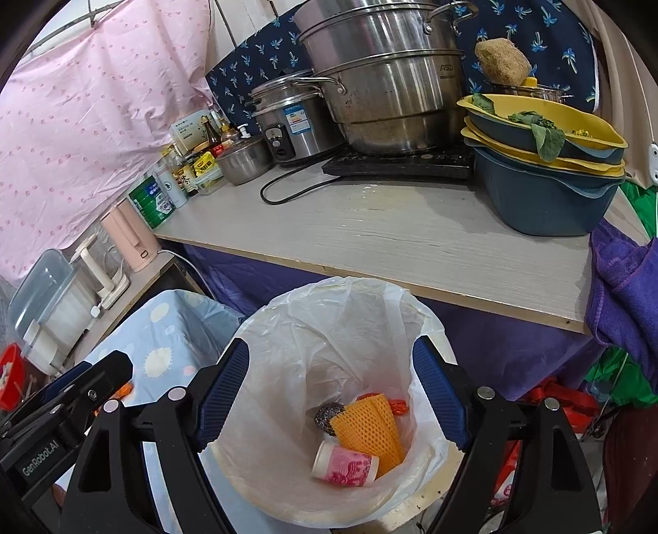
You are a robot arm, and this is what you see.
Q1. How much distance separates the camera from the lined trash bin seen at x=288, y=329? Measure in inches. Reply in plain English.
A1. 12.3 inches from the camera.

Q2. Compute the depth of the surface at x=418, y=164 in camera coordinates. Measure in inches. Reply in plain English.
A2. 13.8 inches, roughly.

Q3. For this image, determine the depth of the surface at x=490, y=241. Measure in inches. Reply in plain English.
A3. The depth is 9.9 inches.

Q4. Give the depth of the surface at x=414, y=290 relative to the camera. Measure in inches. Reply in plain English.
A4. Estimated at 9.7 inches.

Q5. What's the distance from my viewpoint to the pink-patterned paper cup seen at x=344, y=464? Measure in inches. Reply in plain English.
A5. The pink-patterned paper cup seen at x=344, y=464 sits about 10.6 inches away.

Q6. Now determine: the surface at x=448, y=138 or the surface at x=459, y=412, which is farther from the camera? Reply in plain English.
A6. That's the surface at x=448, y=138.

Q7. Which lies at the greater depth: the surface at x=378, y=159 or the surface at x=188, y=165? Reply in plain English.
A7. The more distant is the surface at x=188, y=165.

